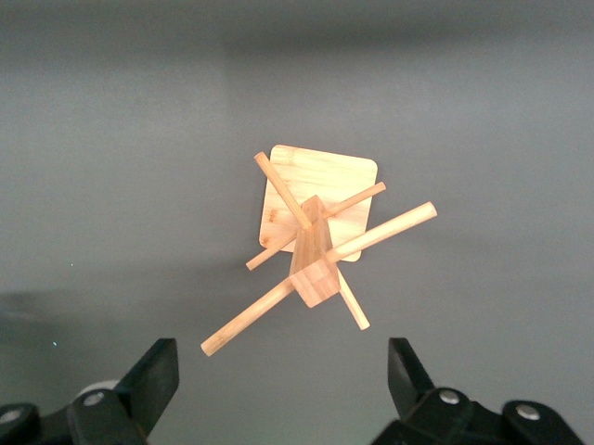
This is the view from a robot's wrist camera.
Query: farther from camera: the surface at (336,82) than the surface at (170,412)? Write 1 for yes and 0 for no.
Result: 0
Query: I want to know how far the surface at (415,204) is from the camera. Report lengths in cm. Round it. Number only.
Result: 57
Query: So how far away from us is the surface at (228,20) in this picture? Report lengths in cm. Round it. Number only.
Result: 52
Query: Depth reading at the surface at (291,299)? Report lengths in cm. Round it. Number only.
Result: 60
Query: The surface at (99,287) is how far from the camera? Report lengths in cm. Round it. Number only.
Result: 61
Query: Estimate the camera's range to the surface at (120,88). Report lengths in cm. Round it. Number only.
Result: 55
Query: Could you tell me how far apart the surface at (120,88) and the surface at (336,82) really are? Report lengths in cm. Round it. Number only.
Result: 33
